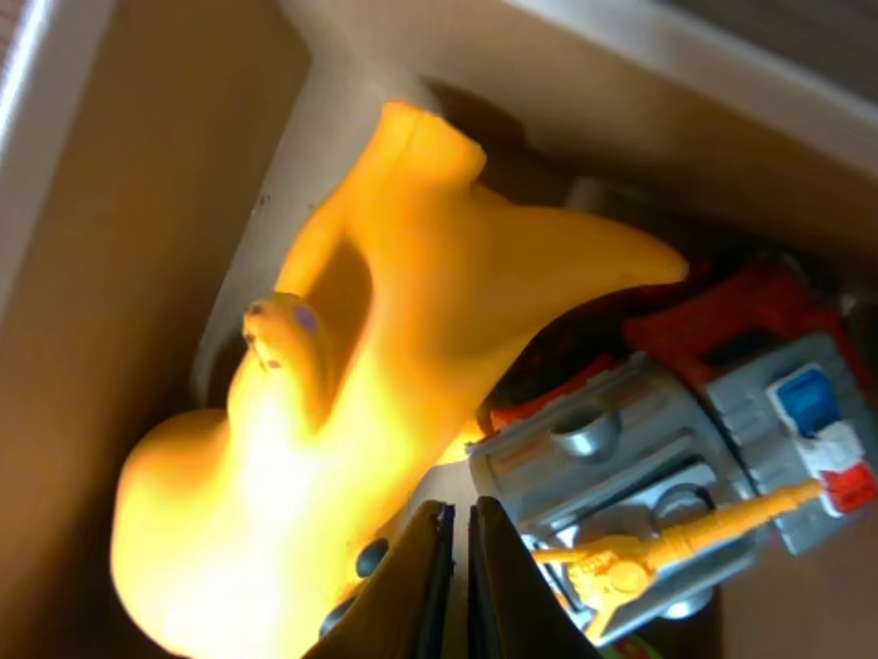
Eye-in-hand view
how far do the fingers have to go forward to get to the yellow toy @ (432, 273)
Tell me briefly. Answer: Looks like 3.7 centimeters.
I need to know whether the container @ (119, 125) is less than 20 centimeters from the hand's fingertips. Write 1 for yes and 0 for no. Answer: 1
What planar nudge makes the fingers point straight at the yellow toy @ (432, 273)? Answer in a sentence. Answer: Slide 0.5 centimeters to the left and 3.3 centimeters up.
